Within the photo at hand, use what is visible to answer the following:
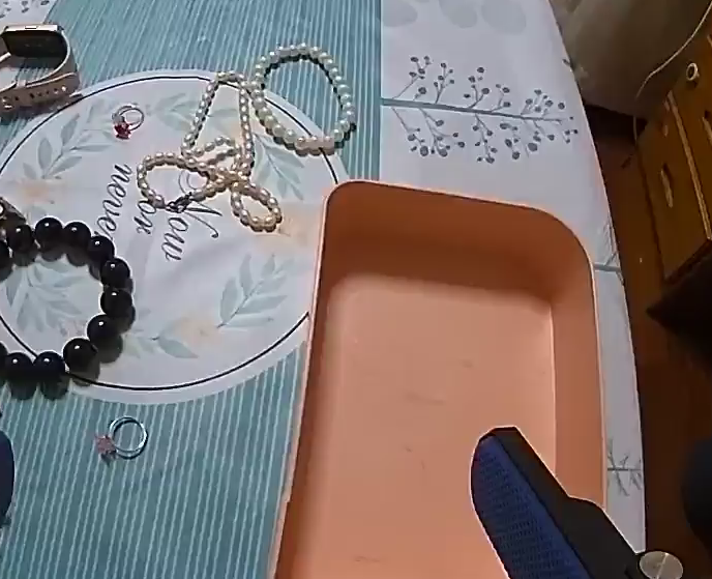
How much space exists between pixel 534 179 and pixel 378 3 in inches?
6.63

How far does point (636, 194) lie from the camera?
1204 mm

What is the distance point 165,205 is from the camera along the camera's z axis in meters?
0.317

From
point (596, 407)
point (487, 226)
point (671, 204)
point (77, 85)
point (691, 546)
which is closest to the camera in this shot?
point (596, 407)

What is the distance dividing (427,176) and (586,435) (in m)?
0.165

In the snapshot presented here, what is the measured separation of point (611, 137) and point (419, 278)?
1.160 meters

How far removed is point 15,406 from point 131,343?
6.4 cm

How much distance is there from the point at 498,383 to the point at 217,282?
0.145m

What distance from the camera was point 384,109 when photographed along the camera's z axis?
368mm

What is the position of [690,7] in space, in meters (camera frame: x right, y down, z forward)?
(0.648, -0.504, 0.986)

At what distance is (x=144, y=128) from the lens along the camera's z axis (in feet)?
1.115

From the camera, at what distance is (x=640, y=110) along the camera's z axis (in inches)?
48.51

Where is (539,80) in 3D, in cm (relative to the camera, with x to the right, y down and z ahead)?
(12.8, -13.8, 40.2)

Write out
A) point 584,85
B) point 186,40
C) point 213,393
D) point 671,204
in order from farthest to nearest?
point 584,85
point 671,204
point 186,40
point 213,393

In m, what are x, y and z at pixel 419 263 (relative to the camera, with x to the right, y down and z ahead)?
(0.032, -0.013, 0.316)

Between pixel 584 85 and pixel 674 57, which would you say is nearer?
pixel 674 57

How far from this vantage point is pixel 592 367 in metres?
0.267

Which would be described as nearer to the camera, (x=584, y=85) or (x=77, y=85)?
(x=77, y=85)

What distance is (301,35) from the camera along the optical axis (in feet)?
1.280

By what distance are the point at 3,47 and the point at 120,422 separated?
265mm

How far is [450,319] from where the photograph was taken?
311 mm

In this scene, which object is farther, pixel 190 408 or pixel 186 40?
pixel 186 40

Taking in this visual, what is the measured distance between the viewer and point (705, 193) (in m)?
0.959
